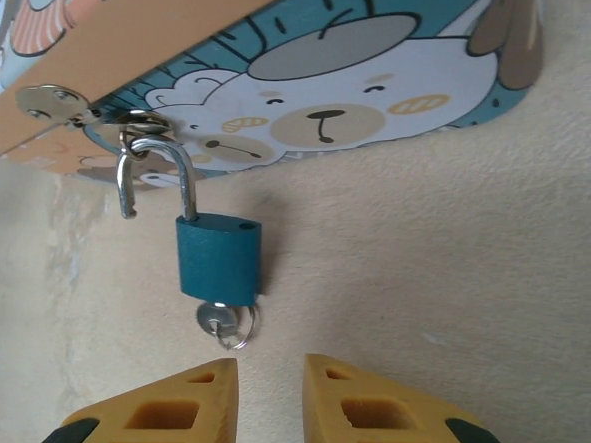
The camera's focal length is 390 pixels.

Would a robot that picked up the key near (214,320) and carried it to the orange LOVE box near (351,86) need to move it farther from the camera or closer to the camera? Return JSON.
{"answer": "closer"}
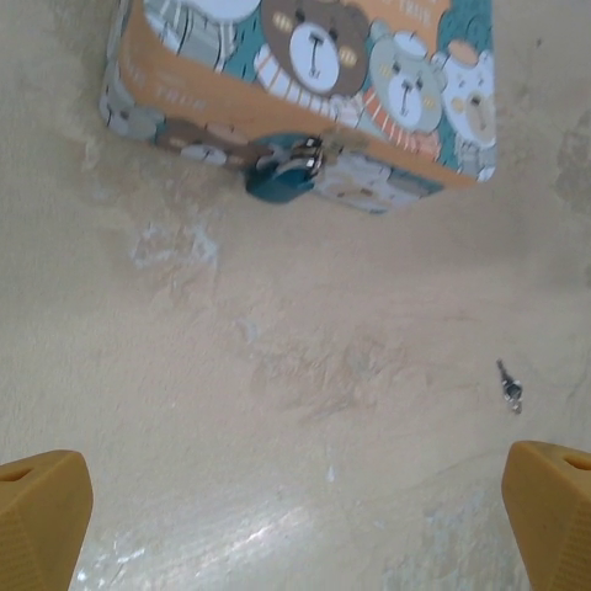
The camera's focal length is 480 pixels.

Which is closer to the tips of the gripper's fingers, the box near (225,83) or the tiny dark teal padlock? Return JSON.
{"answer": "box"}
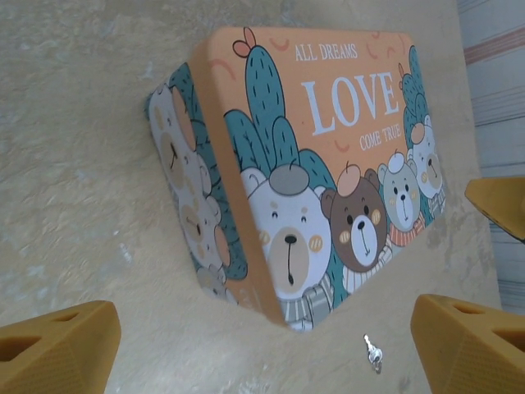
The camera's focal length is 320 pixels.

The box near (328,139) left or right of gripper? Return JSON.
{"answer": "right"}
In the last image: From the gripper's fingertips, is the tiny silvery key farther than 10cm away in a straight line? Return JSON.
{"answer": true}
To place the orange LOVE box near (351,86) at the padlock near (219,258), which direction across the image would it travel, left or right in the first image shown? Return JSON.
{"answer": "left"}
